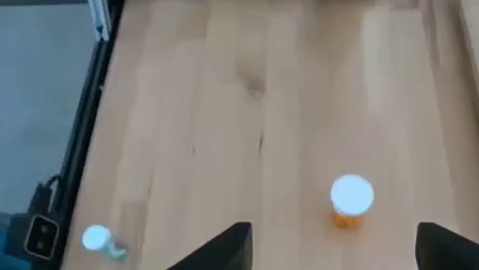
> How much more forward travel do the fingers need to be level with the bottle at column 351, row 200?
Estimated 283 mm.
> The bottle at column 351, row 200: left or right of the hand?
The bottle at column 351, row 200? right.
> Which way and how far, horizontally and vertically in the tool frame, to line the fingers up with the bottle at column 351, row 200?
Go 48 mm right and 122 mm down.
